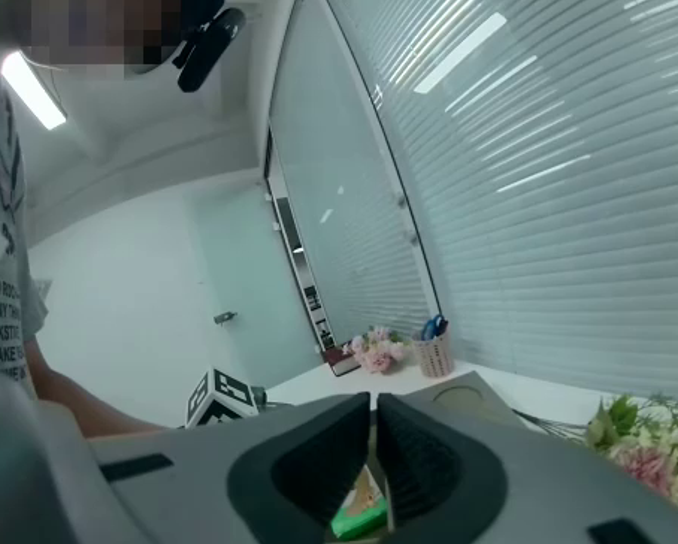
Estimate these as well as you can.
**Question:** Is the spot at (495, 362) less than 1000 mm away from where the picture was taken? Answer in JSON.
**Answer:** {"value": true}

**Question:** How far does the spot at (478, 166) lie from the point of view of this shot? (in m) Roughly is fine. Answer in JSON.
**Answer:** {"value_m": 0.34}

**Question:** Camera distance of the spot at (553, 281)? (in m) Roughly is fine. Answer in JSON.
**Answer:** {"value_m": 0.26}

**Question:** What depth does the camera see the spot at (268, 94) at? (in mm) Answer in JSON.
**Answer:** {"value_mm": 1362}

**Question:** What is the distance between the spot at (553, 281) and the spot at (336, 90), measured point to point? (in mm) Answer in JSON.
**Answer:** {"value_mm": 835}

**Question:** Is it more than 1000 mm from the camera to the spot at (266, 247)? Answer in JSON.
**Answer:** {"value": true}

